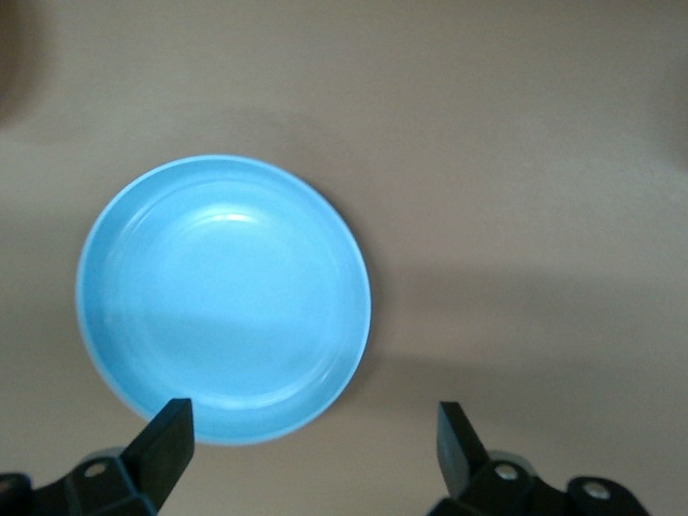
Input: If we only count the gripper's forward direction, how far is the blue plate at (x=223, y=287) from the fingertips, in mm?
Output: 133 mm.
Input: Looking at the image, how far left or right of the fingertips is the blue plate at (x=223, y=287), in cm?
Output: Left 7.5 cm.
